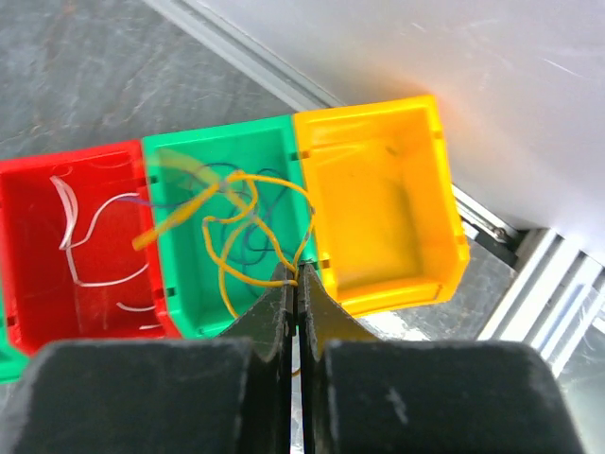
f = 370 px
measured depth of the surface at (x=32, y=126): 14 inches
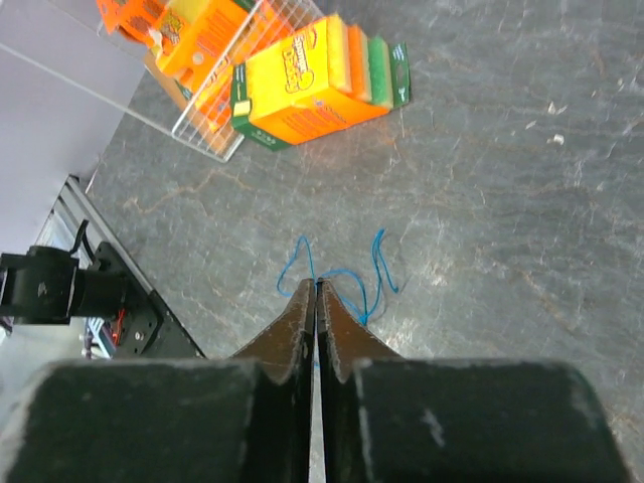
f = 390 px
measured depth of the surface at (x=221, y=113): 18 inches
